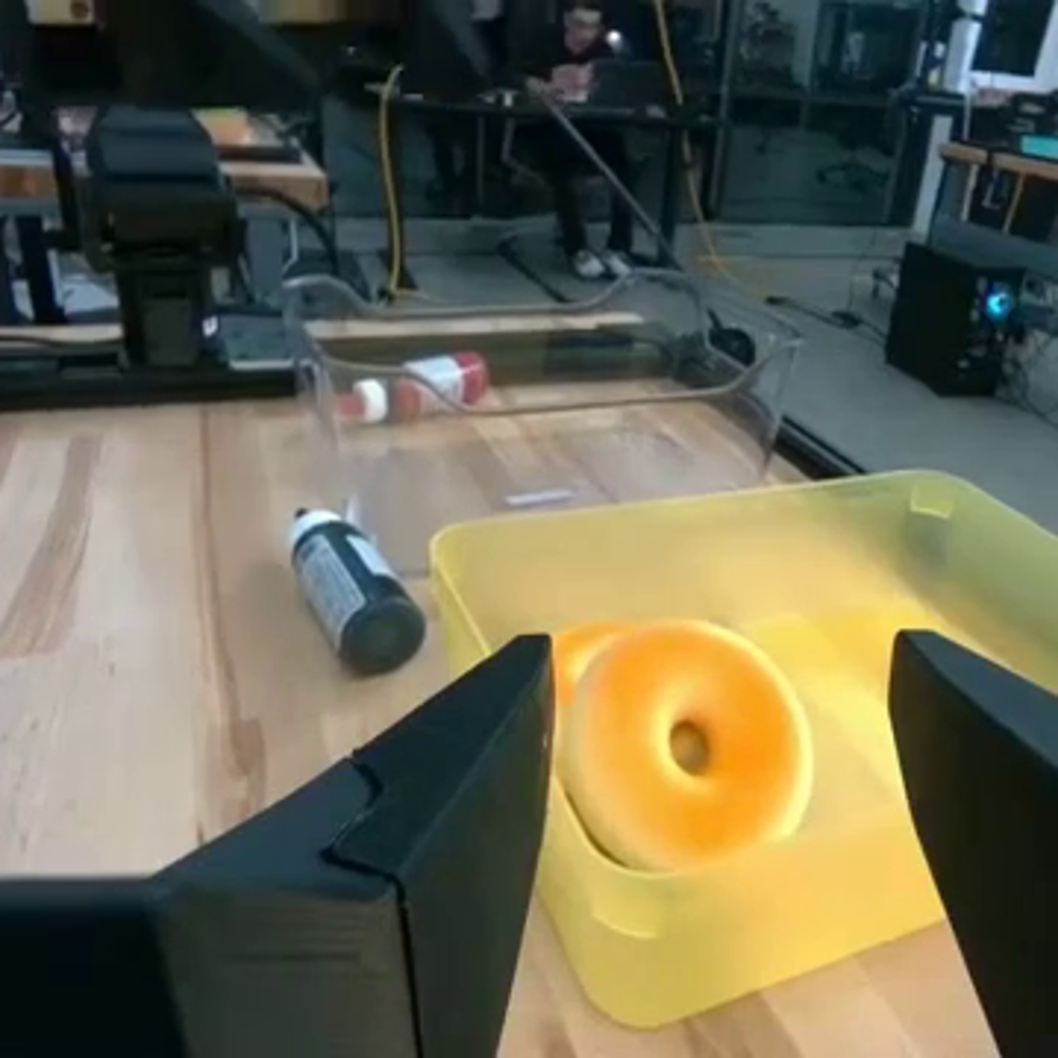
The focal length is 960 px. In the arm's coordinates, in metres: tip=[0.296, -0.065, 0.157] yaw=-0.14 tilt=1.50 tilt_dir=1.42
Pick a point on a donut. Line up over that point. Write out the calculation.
Donut: at (680, 747)
Spot straight below the gripper: below the image
Offset right in the image ≈ 0.005 m
Offset up in the image ≈ 0.154 m
Image right, in the arm's axes = (cos(yaw), sin(yaw)) = (cos(-0.14), sin(-0.14)) = (0.990, -0.140)
Image up, in the arm's axes = (-sin(yaw), cos(yaw)) = (0.140, 0.990)
Move = offset right * image right + offset up * image up = 0.005 * (0.990, -0.140) + 0.154 * (0.140, 0.990) = (0.027, 0.152) m
Target = tip + move = (0.296, -0.065) + (0.027, 0.152) = (0.323, 0.087) m
Length of the move = sqrt(0.027^2 + 0.152^2) = 0.154 m
Lined up already (within 0.02 m)? 0.154 >= 0.02, so no
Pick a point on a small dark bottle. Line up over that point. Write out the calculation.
Small dark bottle: at (354, 592)
Spot straight below the gripper: below the image
Offset right in the image ≈ -0.123 m
Offset up in the image ≈ 0.244 m
Image right, in the arm's axes = (cos(yaw), sin(yaw)) = (cos(-0.14), sin(-0.14)) = (0.990, -0.140)
Image up, in the arm's axes = (-sin(yaw), cos(yaw)) = (0.140, 0.990)
Move = offset right * image right + offset up * image up = -0.123 * (0.990, -0.140) + 0.244 * (0.140, 0.990) = (-0.088, 0.259) m
Target = tip + move = (0.296, -0.065) + (-0.088, 0.259) = (0.208, 0.194) m
Length of the move = sqrt((-0.088)^2 + 0.259^2) = 0.274 m
Lined up already (within 0.02 m)? 0.274 >= 0.02, so no
